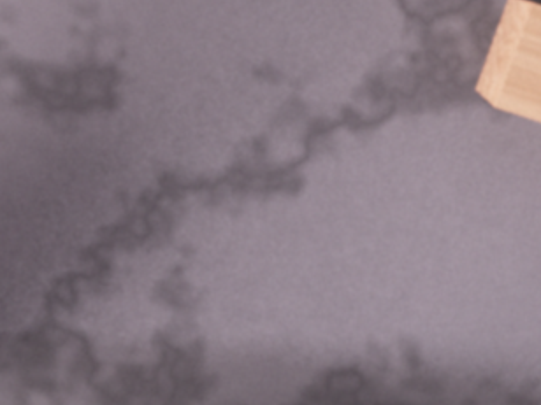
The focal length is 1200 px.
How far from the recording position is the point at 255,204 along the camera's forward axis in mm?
377

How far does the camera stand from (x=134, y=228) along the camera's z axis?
0.380 m

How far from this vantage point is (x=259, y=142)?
373 millimetres

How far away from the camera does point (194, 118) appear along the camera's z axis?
372mm

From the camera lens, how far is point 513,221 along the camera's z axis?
0.376 m

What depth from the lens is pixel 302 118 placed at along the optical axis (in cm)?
37.1

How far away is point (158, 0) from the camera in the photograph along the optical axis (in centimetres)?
36.4

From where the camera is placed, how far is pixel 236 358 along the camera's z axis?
388mm
